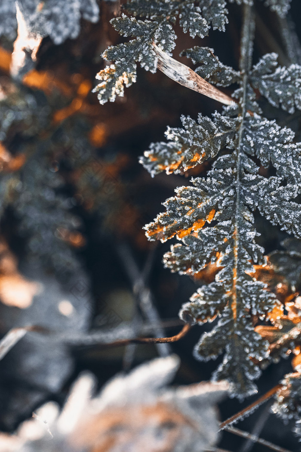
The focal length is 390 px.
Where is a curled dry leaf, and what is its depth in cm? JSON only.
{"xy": [188, 77], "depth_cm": 6.5}
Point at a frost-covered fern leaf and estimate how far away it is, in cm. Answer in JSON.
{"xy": [228, 258], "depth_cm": 6.6}
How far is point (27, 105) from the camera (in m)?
0.10
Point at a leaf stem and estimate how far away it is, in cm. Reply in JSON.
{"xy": [250, 407], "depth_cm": 7.3}
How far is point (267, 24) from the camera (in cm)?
8.5
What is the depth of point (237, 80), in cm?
7.0
